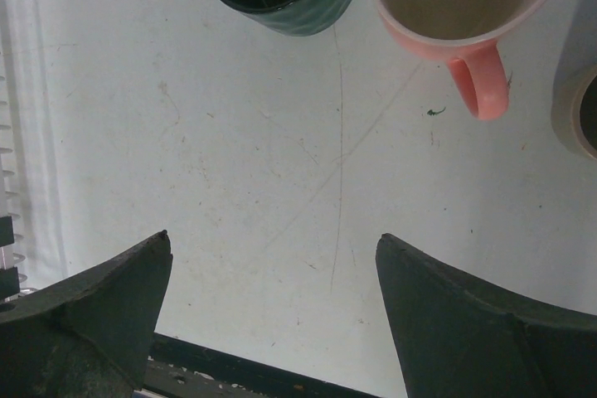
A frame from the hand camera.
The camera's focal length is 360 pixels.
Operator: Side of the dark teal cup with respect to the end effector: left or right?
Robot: Right.
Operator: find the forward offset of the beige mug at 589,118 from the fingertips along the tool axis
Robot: 10.0 cm.
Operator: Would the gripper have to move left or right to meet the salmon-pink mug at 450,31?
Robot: Right.
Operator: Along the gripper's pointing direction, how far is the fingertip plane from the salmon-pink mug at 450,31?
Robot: 16.2 cm.
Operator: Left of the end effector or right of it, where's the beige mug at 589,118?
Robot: Right.
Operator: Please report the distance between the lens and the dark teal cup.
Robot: 22.1 cm.
